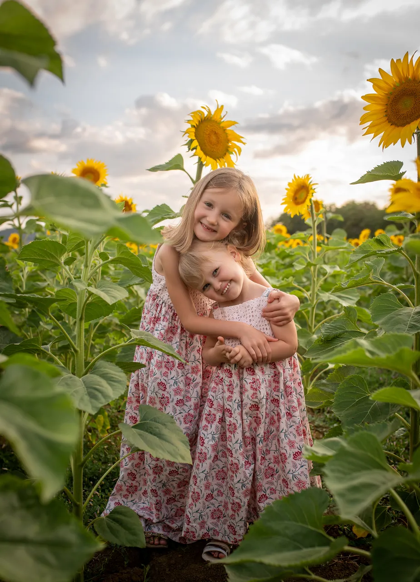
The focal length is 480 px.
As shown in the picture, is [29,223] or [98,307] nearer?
[98,307]

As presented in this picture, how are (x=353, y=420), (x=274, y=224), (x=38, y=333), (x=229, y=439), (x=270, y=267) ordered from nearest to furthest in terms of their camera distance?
(x=353, y=420) < (x=229, y=439) < (x=38, y=333) < (x=270, y=267) < (x=274, y=224)

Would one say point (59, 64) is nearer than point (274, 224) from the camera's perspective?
Yes

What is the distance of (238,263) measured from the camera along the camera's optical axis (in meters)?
2.08

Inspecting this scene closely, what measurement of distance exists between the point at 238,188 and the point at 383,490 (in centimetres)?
143

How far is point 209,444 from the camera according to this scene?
1.88m

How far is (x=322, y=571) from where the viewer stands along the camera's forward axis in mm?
1640

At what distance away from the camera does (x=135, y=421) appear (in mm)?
2096

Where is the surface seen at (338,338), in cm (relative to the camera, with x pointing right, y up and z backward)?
(43, -16, -159)

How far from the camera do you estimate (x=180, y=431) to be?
3.96 feet

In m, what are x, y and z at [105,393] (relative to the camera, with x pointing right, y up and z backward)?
(-0.24, -0.24, -1.10)

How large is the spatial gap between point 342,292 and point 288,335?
933mm

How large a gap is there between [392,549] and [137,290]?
2.34m

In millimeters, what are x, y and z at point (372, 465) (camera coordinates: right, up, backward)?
(287, -308, -845)

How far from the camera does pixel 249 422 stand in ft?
6.10

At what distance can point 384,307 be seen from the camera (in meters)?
1.39

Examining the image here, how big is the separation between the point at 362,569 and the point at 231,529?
0.85 metres

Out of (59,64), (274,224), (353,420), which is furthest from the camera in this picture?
(274,224)

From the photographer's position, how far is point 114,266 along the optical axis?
3598 millimetres

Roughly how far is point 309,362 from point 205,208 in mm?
911

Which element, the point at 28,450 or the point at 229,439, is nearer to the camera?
the point at 28,450

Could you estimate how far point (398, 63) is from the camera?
58.7 inches

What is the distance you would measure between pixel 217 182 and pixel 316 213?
1.33m
